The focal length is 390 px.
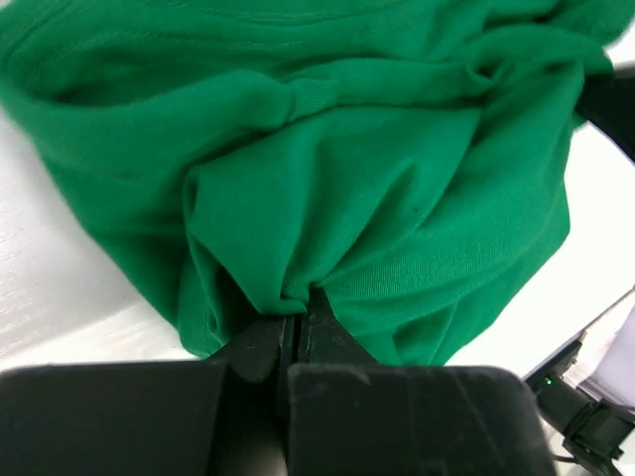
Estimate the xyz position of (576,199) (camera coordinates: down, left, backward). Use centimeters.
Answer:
(-3.6, -21.0, -31.4)

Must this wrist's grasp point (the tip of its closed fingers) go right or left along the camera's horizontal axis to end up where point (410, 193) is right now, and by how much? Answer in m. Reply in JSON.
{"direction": "right", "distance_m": 0.037}

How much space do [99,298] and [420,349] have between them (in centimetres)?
14.5

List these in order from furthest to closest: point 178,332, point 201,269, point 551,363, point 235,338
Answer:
1. point 551,363
2. point 178,332
3. point 201,269
4. point 235,338

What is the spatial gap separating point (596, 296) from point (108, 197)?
2.010 ft

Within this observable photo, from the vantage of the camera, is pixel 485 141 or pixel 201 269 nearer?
pixel 201 269

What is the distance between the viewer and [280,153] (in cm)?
12.1

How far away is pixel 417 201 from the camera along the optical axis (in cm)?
13.8

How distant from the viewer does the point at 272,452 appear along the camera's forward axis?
0.218 ft

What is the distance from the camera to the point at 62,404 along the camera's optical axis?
32 millimetres

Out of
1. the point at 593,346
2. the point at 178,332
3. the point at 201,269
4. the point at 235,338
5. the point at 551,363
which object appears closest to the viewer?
the point at 235,338

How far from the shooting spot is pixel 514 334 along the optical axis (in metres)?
0.408

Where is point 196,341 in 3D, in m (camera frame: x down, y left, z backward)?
(0.035, 0.044, -0.139)

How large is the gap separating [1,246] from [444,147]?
145 mm

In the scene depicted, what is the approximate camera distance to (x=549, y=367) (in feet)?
1.850

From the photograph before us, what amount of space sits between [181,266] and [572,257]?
1.281ft

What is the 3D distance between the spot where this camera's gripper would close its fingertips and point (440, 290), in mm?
57

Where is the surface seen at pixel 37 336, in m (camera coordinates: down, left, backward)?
(0.030, 0.092, -0.124)

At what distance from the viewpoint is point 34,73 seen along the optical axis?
0.091 metres

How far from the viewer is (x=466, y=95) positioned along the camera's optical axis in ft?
0.531

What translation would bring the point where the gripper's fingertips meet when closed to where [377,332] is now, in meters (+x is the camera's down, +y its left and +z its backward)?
(0.023, -0.031, -0.019)

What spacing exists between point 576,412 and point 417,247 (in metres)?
0.528

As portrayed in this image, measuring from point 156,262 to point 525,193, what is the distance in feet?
0.469

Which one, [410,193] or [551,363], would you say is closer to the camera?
[410,193]

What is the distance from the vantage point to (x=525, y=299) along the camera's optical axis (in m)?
0.370

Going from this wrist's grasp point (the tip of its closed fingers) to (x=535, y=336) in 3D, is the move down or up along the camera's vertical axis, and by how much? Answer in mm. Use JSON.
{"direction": "down", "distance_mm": 95}

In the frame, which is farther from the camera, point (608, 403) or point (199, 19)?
point (608, 403)
